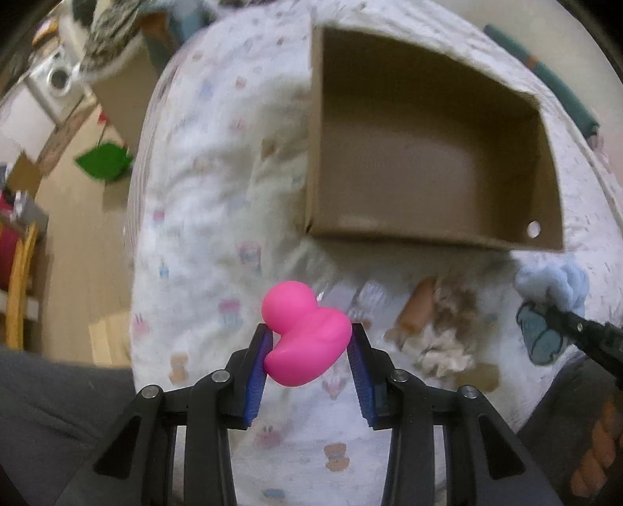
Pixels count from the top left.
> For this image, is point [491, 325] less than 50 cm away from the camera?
Yes
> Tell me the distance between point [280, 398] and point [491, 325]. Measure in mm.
Roughly 242 mm in a straight line.
